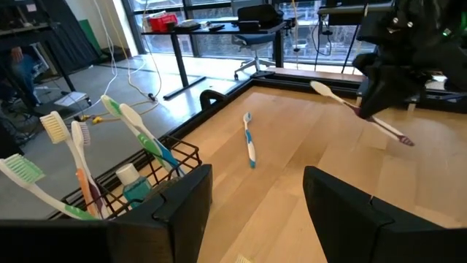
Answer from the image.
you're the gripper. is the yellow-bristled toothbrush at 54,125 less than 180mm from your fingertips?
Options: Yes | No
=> No
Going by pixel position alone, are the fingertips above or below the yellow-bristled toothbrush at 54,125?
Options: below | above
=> below
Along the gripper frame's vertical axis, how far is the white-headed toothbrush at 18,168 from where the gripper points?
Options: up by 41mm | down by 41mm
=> down by 41mm
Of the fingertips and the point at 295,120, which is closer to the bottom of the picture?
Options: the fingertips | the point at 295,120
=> the fingertips
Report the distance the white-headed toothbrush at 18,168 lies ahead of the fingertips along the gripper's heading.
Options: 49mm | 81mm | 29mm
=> 81mm
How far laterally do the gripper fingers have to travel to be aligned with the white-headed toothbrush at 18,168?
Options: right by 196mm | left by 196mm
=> left by 196mm
